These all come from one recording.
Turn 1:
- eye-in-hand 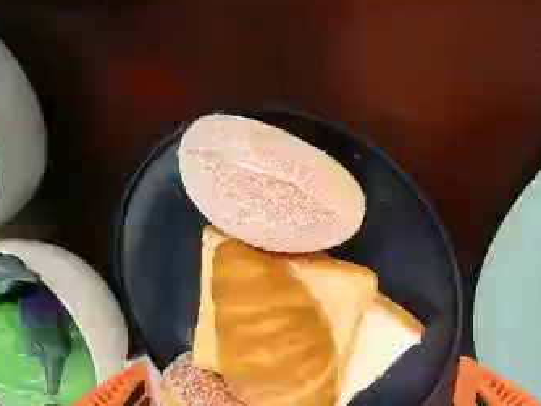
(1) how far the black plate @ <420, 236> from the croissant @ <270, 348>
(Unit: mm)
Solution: That's roughly 109 mm.
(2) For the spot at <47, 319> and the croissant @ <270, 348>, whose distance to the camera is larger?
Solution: It would be the spot at <47, 319>.
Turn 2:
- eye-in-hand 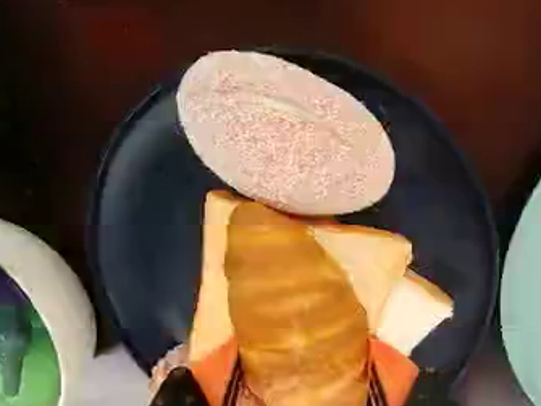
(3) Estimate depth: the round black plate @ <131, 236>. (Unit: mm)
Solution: Approximately 265 mm.
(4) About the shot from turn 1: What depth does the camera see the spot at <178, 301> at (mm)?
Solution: Close to 305 mm.
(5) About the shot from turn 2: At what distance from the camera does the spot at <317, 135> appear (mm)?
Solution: Somewhere near 174 mm.
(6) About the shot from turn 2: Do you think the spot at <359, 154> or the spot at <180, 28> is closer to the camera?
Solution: The spot at <359, 154> sits closer.
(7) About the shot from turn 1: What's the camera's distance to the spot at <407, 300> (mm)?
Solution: It's roughly 234 mm from the lens.
